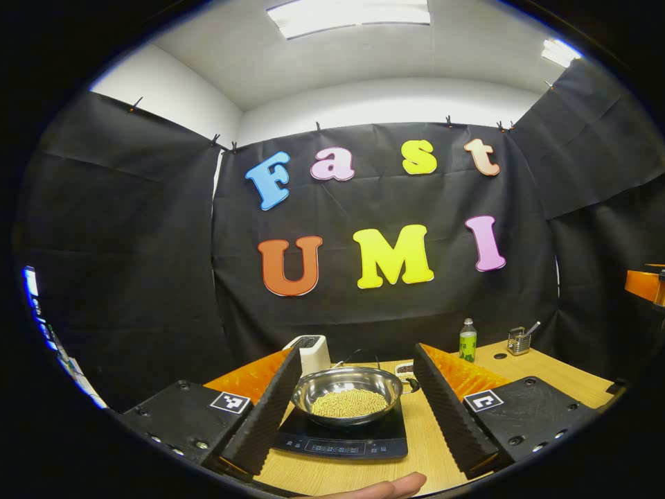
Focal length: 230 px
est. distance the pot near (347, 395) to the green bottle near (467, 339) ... 41.2 cm
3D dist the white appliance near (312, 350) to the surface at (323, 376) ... 11.5 cm
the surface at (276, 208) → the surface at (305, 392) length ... 90.5 cm
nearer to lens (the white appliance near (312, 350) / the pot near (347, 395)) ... The pot
